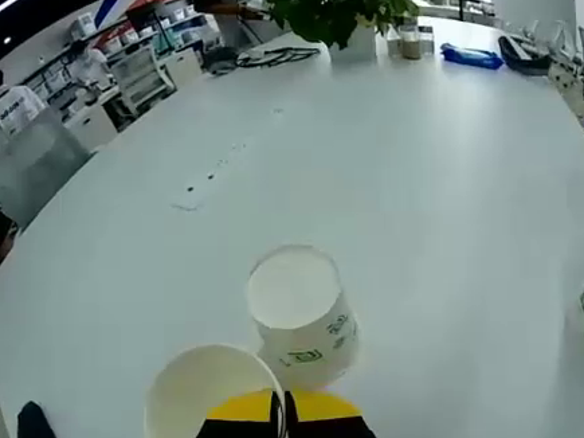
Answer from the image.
From where this photo was taken, how far away is the spot at [196, 268], in cm?
28.1
If I'm looking through this camera, how far away is the spot at [500, 108], in cm?
39.0
Order the round white table at [432, 204] and the white paper cup at [206, 395] by distance to the camera: which is closest?
white paper cup
camera to the spot at [40, 199] distance pls
(Unit: cm)
87.4
What's the camera depth reading for the spot at [403, 49], in cm?
63.1
Check which of the spot at [330, 280] and the spot at [274, 50] is farther from the camera.
spot at [274, 50]
